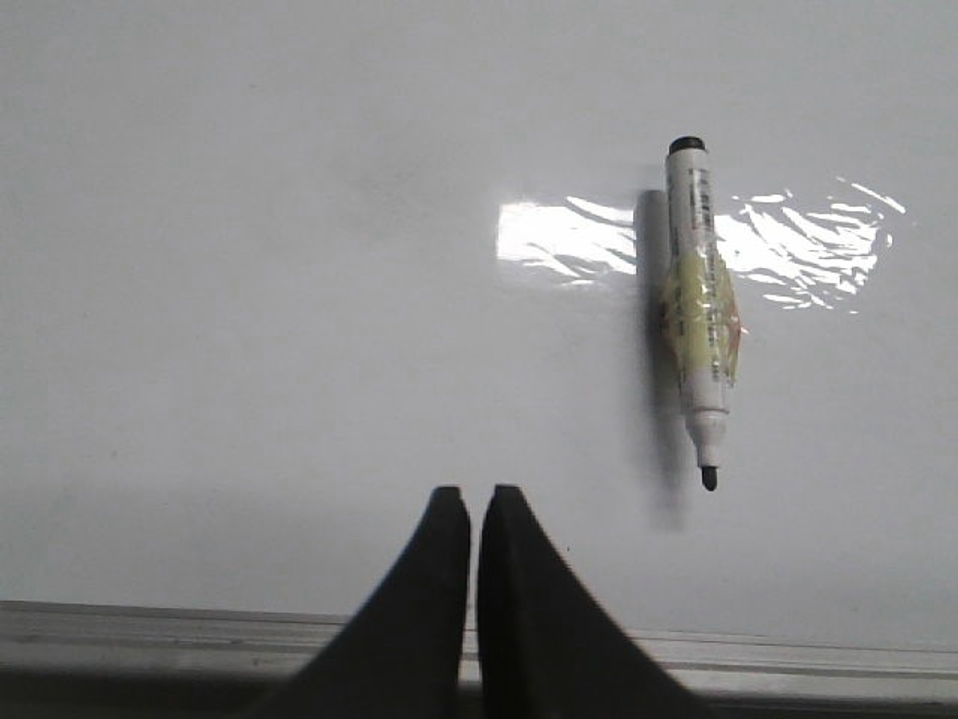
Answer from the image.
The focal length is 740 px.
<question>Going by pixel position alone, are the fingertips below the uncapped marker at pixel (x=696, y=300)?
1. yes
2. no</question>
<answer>1</answer>
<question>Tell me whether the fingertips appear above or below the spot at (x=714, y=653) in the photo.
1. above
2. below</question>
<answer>1</answer>
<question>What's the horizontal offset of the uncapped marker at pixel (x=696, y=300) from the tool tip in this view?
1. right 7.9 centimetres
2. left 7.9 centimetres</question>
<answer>1</answer>
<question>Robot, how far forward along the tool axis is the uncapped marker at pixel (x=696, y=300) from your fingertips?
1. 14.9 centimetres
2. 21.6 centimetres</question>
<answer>1</answer>
